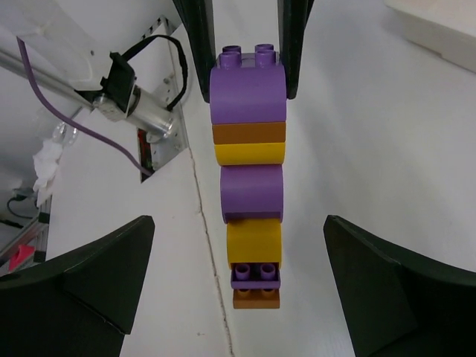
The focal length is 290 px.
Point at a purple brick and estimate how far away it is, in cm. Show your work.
Location: (251, 190)
Endpoints: (221, 194), (283, 192)
Size in pixels = √((283 − 221)² + (194 − 192)²) = 62 px
True size ≈ 3.0 cm
Depth = focal length × true size ÷ size in pixels = 290 × 3.0 ÷ 62 = 14.0 cm
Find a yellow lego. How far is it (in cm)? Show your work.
Location: (253, 239)
Endpoints: (226, 244), (280, 242)
Size in pixels = √((280 − 226)² + (244 − 242)²) = 54 px
True size ≈ 3.0 cm
Depth = focal length × true size ÷ size in pixels = 290 × 3.0 ÷ 54 = 16.1 cm
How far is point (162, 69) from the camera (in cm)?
62.7
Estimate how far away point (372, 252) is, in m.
0.097
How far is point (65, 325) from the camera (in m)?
0.076
